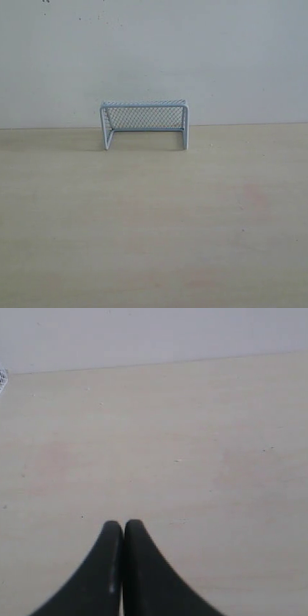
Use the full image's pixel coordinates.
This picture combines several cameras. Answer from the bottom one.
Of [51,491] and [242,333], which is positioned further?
[242,333]

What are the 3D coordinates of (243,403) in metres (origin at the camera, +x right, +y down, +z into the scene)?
(0.130, -0.086, 0.530)

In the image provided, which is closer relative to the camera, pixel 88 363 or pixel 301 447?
pixel 301 447

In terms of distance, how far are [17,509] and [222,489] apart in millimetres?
216

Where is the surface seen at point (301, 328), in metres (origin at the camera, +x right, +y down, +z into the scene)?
(0.260, -0.235, 0.648)

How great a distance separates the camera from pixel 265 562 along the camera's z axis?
30.7 centimetres

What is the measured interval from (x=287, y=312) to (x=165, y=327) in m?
0.208

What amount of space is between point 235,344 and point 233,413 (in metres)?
0.214

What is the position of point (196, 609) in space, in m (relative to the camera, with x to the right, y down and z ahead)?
(0.008, 0.028, 0.071)

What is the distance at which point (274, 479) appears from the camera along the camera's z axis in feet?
1.280

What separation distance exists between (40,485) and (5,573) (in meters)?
0.115

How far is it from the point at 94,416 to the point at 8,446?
12.9cm

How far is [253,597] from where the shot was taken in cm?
28.2

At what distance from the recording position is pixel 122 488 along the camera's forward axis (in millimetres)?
385

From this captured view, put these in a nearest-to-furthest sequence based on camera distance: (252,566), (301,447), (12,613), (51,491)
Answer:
(12,613)
(252,566)
(51,491)
(301,447)

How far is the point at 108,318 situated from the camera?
616 millimetres

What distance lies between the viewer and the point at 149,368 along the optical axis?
2.145 ft

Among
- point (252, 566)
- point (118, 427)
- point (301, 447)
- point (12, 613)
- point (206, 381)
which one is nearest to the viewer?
point (12, 613)

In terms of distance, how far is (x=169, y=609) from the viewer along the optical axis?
2.74 inches

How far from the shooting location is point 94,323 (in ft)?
2.031

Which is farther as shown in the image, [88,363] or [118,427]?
[88,363]

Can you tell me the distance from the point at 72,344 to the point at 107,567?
620 mm

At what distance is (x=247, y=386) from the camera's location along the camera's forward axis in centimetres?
57.2
